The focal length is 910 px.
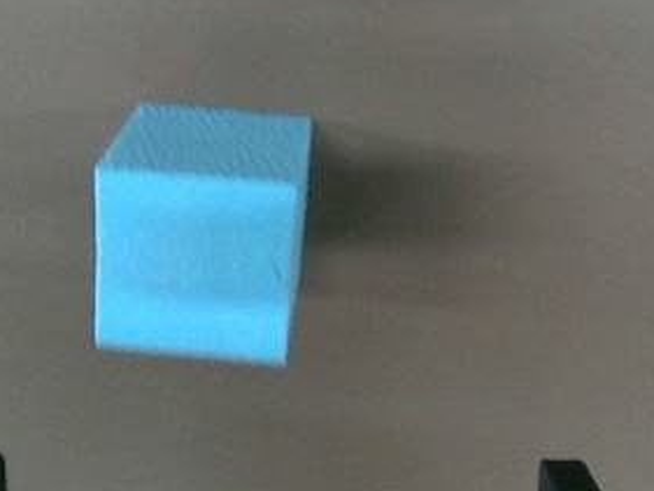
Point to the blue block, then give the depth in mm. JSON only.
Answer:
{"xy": [198, 233], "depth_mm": 277}

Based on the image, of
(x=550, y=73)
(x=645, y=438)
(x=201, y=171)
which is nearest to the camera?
(x=201, y=171)

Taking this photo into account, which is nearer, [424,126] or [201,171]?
[201,171]

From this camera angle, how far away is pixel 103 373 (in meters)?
0.375

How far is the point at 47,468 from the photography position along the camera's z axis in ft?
1.308

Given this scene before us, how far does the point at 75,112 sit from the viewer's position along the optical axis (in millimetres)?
323

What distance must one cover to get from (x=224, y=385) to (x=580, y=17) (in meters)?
0.200

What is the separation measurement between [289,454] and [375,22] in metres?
0.187

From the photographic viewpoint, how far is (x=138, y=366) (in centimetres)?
37.3

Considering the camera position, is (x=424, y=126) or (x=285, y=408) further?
(x=285, y=408)

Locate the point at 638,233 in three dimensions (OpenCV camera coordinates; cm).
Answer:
(11.5, -0.5, 33.5)

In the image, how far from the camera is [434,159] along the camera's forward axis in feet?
1.067

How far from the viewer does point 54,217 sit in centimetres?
34.4

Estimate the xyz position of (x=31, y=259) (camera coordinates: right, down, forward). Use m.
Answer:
(-0.114, 0.005, 0.352)

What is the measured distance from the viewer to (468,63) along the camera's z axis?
1.009 ft

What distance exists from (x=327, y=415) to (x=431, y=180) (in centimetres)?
11.2

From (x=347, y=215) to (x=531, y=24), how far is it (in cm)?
9.6

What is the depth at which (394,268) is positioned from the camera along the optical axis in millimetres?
347
